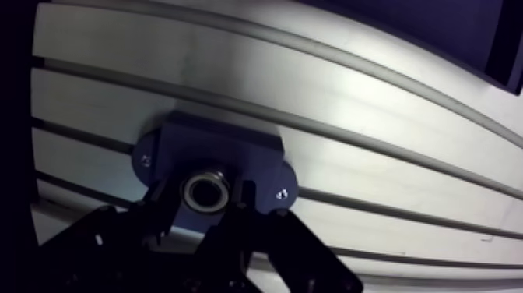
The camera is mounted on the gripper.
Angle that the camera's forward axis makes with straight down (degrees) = 23
